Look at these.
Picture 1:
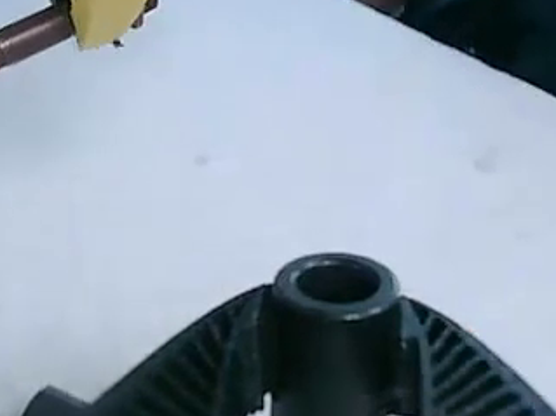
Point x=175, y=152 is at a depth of 35.8 cm.
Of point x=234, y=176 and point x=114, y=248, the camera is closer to point x=114, y=248.
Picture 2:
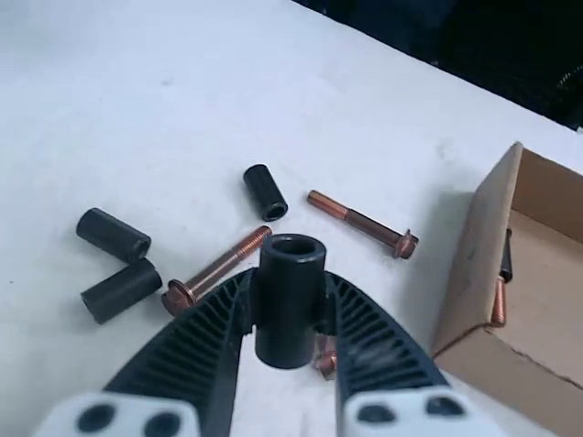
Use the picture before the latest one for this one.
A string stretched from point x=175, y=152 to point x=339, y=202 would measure 7.7 cm.
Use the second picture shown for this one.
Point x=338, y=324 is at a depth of 10.5 cm.
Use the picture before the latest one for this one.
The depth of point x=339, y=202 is 34.9 cm.
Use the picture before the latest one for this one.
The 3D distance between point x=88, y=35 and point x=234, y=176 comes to 16.5 cm.
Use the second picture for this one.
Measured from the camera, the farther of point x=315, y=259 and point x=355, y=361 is point x=315, y=259.
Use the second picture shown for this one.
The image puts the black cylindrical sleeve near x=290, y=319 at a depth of 12.3 cm.
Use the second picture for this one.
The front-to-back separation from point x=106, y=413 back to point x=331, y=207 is 19.2 cm.
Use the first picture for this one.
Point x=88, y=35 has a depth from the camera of 19.1 cm.
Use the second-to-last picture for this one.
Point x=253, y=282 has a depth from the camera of 30.1 cm.
